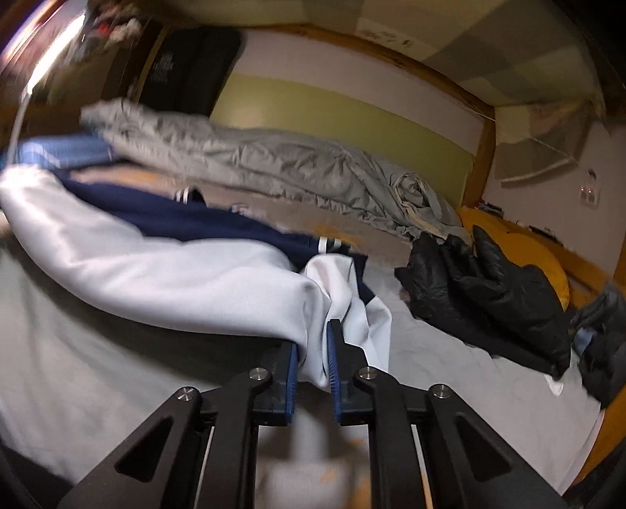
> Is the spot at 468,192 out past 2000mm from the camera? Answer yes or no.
no
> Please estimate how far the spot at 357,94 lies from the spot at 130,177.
about 1067mm
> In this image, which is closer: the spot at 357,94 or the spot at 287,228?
the spot at 287,228
